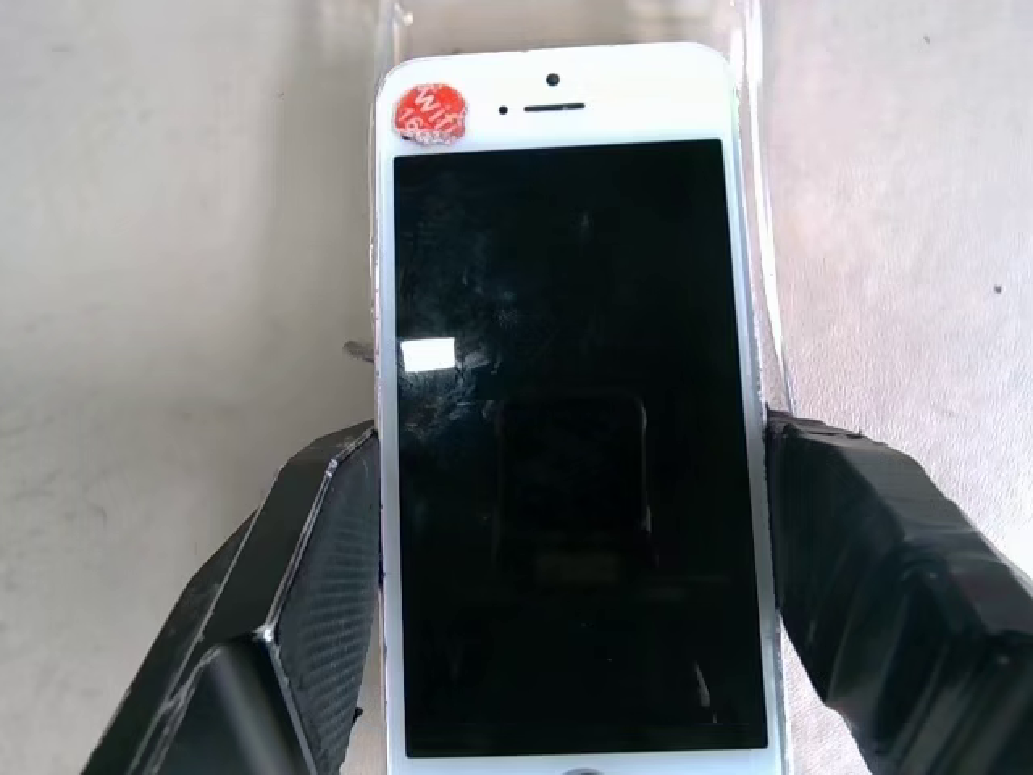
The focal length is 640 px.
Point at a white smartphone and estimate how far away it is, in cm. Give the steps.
Location: (578, 598)
Opposite edges: (379, 422), (761, 407)
Size in the image = sqrt((761 - 379)^2 + (422 - 407)^2) = 382 px
Real size: about 5.6 cm
Distance from the camera = focal length * real size / size in the image = 640 * 5.6 / 382 = 9.4 cm
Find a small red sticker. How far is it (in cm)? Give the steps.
Location: (431, 108)
Opposite edges: (396, 114), (465, 114)
Size in the image = 465 - 396 = 69 px
Real size: about 1.1 cm
Distance from the camera = focal length * real size / size in the image = 640 * 1.1 / 69 = 10.2 cm
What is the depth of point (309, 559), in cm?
6.5
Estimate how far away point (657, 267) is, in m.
0.095
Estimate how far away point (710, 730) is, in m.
0.085
